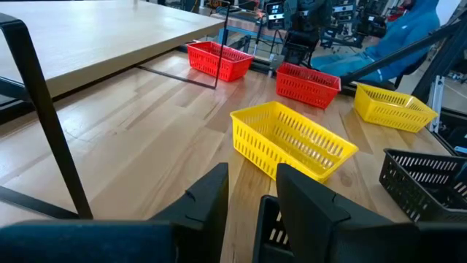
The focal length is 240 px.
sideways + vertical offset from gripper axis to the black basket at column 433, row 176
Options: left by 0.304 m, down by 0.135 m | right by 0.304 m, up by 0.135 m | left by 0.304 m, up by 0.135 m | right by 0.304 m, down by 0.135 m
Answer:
right by 0.304 m, down by 0.135 m
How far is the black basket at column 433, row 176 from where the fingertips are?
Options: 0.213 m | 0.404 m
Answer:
0.404 m
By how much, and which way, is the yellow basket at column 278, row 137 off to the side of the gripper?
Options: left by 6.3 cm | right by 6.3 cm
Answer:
right by 6.3 cm
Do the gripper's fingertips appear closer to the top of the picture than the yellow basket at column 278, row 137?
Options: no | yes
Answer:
no
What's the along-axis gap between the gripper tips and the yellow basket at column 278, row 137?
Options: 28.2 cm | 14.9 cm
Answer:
28.2 cm
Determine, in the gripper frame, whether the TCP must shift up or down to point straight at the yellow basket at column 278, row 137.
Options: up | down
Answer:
down
